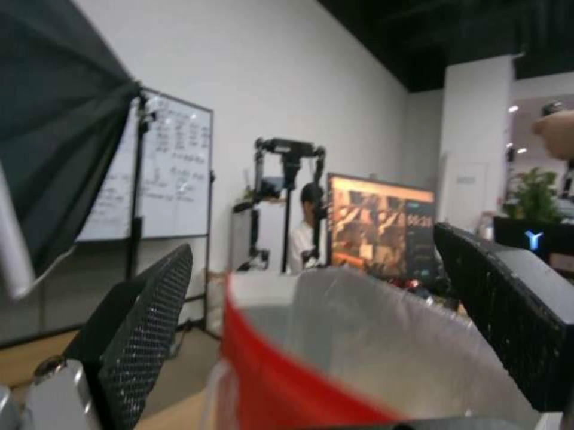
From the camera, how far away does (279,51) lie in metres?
3.055

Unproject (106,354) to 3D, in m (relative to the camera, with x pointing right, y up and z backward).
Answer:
(-0.039, -0.023, -0.064)

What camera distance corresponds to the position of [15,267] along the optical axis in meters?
0.612

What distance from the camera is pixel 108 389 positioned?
0.215 ft

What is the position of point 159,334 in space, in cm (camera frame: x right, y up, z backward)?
(-3.7, -2.6, -8.8)

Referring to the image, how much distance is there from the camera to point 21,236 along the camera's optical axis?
62.1cm

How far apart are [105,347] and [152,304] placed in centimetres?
1.9

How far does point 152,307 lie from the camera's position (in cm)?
8.4

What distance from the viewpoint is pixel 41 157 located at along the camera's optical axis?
0.666 metres

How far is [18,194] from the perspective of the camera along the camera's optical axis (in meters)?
0.624

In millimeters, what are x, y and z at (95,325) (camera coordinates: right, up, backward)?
(-48, -20, -74)

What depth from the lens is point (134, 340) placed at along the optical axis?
7.5 centimetres

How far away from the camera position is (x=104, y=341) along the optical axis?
0.067 meters
